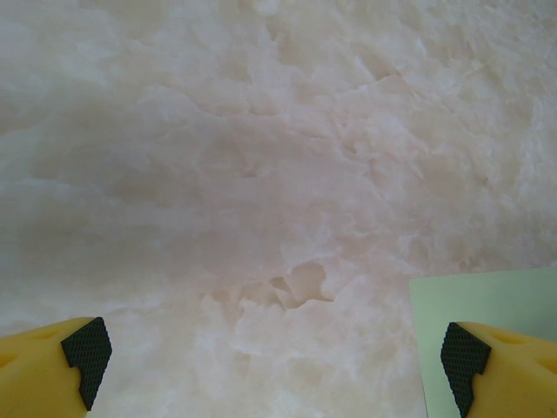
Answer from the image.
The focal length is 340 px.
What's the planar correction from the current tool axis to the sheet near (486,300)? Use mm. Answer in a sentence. In gripper coordinates, pointing the fingers straight at the sheet near (486,300) calls for a shift of 178mm right and 120mm down.
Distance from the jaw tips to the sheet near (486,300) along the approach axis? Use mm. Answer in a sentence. The approach depth from the fingertips to the sheet near (486,300) is about 155mm.
